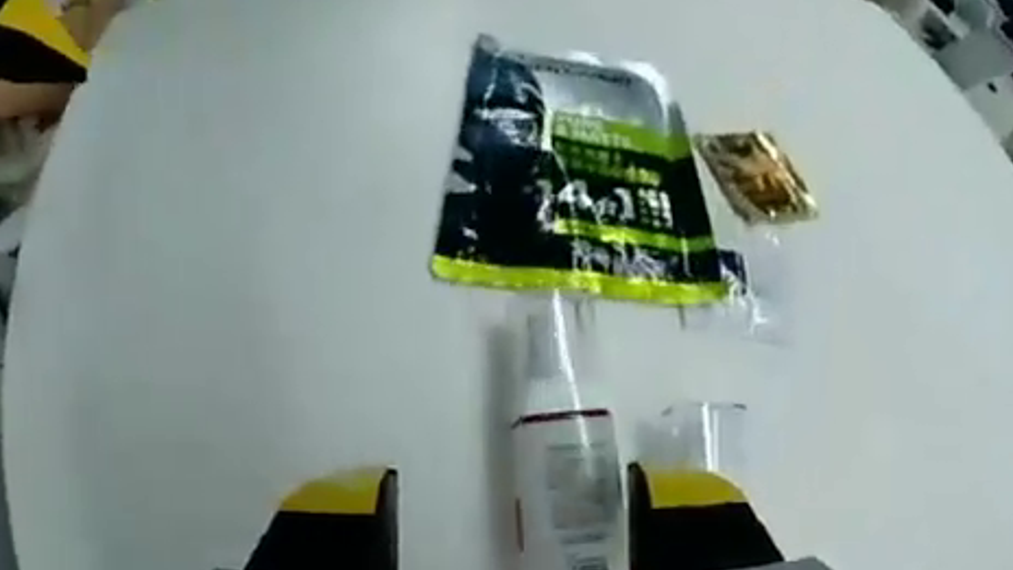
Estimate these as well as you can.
What's the camera depth reading for the white bottle at x=566, y=538 in centimeters? Use a full sentence.
Answer: In camera coordinates, the white bottle at x=566, y=538 has a depth of 10.8 cm.
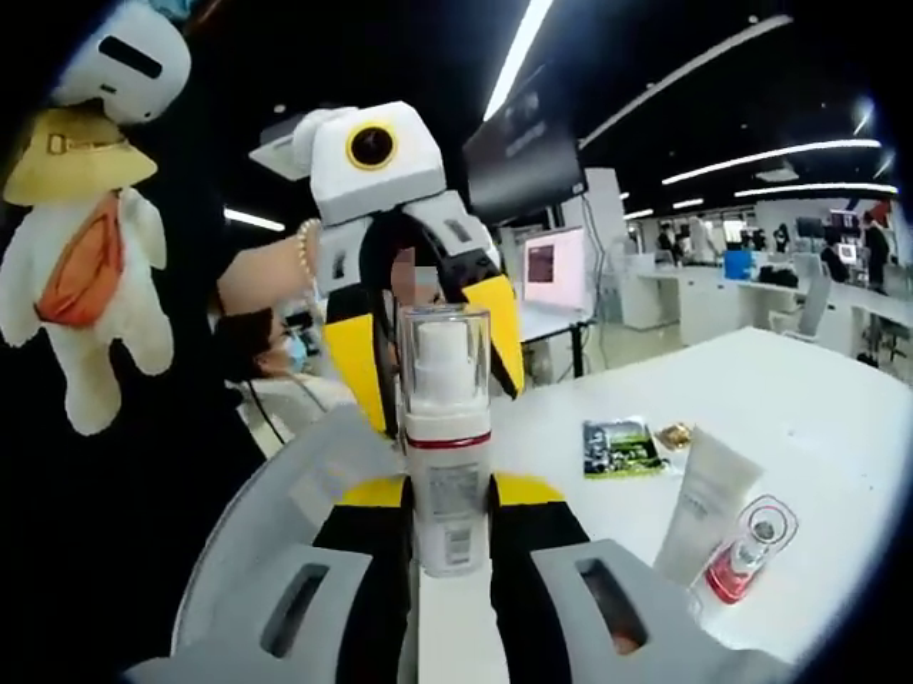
What's the camera depth reading for the pump bottle at x=448, y=435 in centimeters? Use a full sentence.
Answer: In camera coordinates, the pump bottle at x=448, y=435 has a depth of 9.0 cm.
